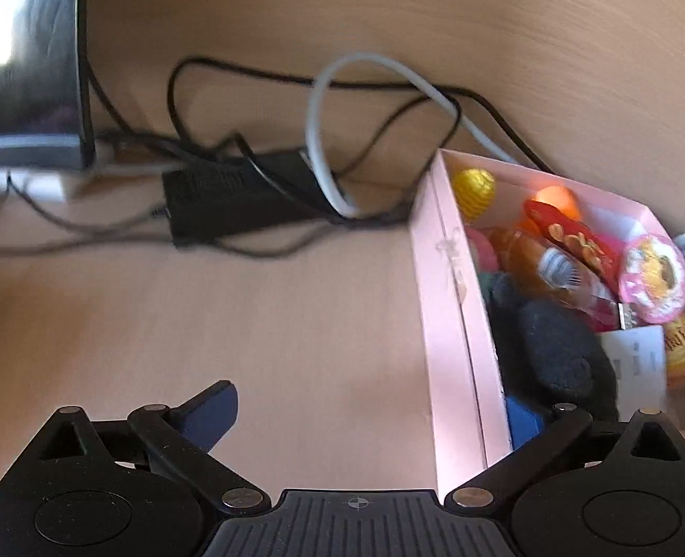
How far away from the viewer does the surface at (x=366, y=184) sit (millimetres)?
299 mm
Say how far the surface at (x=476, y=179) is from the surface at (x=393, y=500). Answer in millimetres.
205 mm
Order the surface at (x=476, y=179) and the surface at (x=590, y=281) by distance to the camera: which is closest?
the surface at (x=590, y=281)
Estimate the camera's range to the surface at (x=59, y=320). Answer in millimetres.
191 mm
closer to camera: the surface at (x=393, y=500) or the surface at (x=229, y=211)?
the surface at (x=393, y=500)
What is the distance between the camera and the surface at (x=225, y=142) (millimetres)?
274 mm
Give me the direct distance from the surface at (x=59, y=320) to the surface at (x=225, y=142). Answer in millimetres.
172 mm
